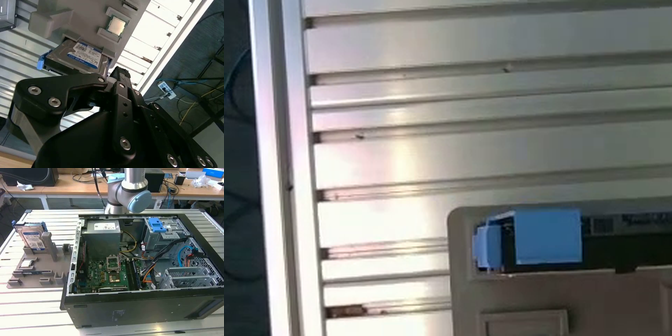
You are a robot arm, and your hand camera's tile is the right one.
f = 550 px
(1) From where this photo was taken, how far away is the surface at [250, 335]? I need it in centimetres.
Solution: 119.1 centimetres
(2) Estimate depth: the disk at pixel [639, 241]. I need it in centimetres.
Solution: 21.2 centimetres
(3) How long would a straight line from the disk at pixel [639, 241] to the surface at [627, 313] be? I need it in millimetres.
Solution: 158 millimetres
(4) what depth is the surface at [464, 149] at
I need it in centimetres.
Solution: 37.9 centimetres
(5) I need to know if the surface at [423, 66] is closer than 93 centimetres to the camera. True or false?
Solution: true
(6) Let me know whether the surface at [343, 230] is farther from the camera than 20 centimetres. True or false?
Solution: true
